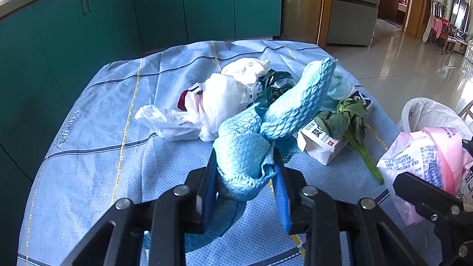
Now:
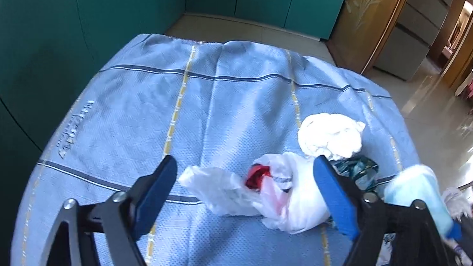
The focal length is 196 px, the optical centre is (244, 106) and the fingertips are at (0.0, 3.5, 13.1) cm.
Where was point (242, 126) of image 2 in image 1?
[176, 91]
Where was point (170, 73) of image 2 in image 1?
[127, 79]
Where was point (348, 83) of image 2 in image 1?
[266, 46]
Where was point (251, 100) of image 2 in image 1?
[183, 76]
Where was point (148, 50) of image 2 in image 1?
[110, 71]
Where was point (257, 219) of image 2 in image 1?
[195, 141]
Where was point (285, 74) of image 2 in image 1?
[208, 55]
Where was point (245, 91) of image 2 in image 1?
[180, 74]
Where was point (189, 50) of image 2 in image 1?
[139, 62]
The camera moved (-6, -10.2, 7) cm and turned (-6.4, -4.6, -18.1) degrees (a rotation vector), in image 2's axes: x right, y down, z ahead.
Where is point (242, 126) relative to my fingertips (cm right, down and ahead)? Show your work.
Same point in image 1: (176, 91)
Lens distortion: small
Without the rotation = (176, 91) rotated by (6.4, 4.6, 18.1) degrees = (203, 52)
Parallax in y = 52 − 126 = -74 px
Pixels from centre = 52 − 106 = -54 px
Depth = (focal length × move down − pixels from centre × move ahead) ÷ parallax = (196 × (-10.2) − (-54) × 7) ÷ (-74) = (-1999.2 − (-378)) ÷ (-74) = -1621.2 ÷ (-74) = 21.9 cm
Right of the camera = (x − centre x) × depth ÷ focal length = (242 − 244) × 21.9 ÷ 196 = -0.2 cm
Down from the camera = (y − centre y) × depth ÷ focal length = (126 − 106) × 21.9 ÷ 196 = 2.2 cm
From the fingertips = (right, down, depth) − fingertips = (-0.2, 2.2, 21.9) − (0.0, 3.5, 13.1) = (-0.2, -1.3, 8.8) cm
Between the fingers? no
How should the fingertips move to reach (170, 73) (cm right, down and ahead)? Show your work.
Same point in image 1: (127, 79)
Lens distortion: too large to triangulate
Depth by eye ≈ 25.3 cm
Right of the camera ≈ -10.2 cm
Down from the camera ≈ -4.5 cm
From the fingertips = (right, down, depth) − fingertips = (-10.2, -4.5, 25.3) − (0.0, 3.5, 13.1) = (-10.2, -8.0, 12.2) cm
Between the fingers? no
